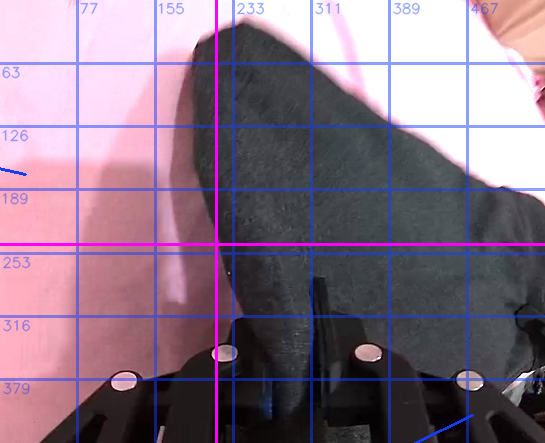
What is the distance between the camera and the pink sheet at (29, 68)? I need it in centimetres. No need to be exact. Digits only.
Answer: 12
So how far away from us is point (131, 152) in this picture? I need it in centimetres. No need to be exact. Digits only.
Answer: 14
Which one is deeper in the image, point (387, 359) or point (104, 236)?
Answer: point (104, 236)
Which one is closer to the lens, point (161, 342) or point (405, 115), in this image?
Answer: point (161, 342)
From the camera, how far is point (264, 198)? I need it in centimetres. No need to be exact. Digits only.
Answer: 12
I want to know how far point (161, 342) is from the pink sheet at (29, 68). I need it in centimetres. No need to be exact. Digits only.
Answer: 15
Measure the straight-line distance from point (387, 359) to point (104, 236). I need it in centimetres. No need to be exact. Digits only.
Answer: 12
